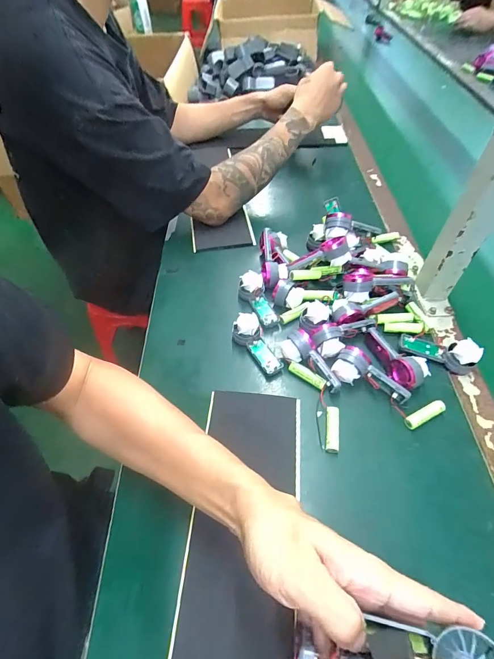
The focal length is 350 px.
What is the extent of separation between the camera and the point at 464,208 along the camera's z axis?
409 mm

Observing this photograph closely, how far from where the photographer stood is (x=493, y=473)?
37.1cm

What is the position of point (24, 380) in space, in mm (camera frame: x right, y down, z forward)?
(-180, 41, 281)

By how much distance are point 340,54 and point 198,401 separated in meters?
1.595

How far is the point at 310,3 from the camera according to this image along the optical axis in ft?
3.496

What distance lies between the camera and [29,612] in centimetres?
28.0

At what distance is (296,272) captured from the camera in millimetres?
511

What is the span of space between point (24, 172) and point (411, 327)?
697 mm

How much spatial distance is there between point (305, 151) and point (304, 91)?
0.827 ft

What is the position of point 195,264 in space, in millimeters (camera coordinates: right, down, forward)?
(-90, -113, 601)

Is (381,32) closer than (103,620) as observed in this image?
No

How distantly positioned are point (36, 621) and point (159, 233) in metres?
0.531

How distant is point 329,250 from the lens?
1.637 feet

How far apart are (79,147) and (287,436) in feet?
1.648

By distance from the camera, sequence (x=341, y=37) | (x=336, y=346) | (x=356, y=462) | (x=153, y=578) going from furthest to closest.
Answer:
(x=341, y=37)
(x=336, y=346)
(x=356, y=462)
(x=153, y=578)

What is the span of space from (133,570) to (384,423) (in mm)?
301

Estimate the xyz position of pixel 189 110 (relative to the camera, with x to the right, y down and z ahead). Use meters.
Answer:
(-0.138, -0.529, 0.837)

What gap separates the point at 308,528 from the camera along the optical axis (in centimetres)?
23.5

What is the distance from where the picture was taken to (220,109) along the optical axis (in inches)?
31.10

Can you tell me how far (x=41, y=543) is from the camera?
296 mm

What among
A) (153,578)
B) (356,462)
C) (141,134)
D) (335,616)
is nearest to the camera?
(335,616)

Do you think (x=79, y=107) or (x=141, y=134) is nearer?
(x=79, y=107)

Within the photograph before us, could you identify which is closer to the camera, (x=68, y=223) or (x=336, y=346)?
(x=336, y=346)
